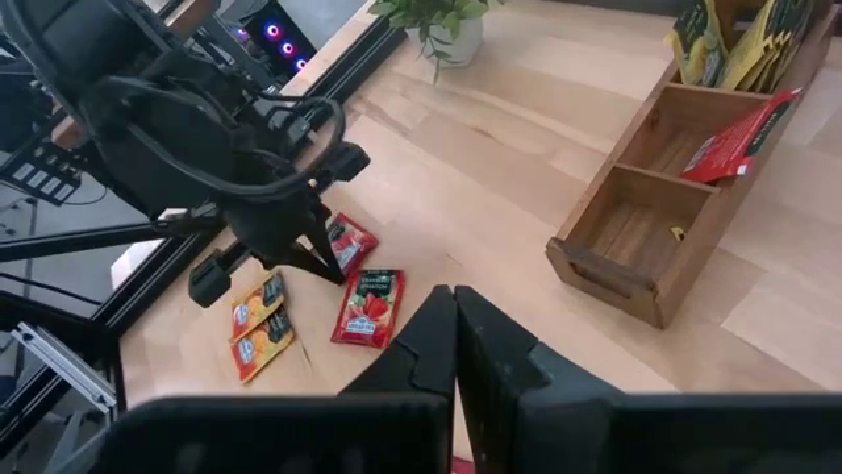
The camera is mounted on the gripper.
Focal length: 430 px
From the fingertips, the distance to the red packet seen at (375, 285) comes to 31.2 centimetres.
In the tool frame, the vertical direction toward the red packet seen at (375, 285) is down.
